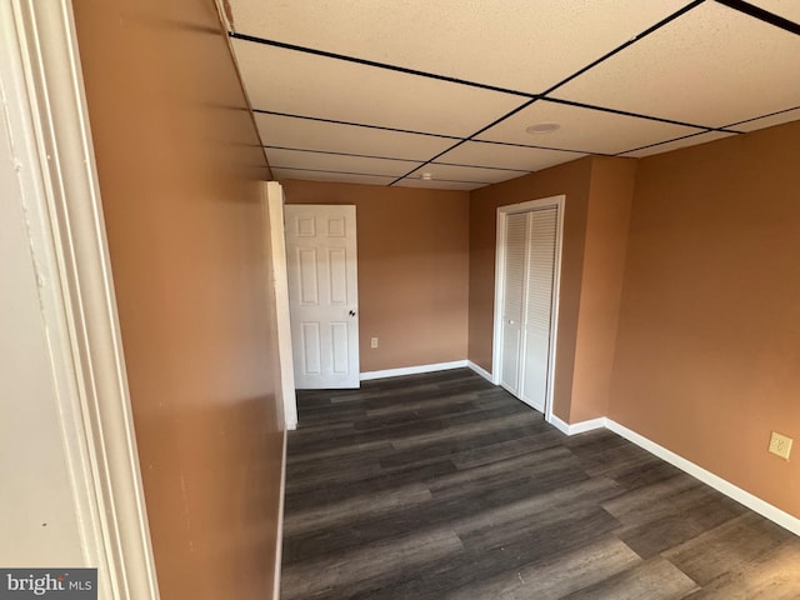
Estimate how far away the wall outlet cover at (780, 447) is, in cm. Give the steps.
Opposite edges: (769, 441), (791, 450)
Physical span: about 13.4 cm
Span in the image = sqrt((791 - 769)^2 + (450 - 441)^2) = 24 px
Focal length: about 340 px
Depth = focal length * physical span / span in the image = 340 * 13.4 / 24 = 189.8 cm
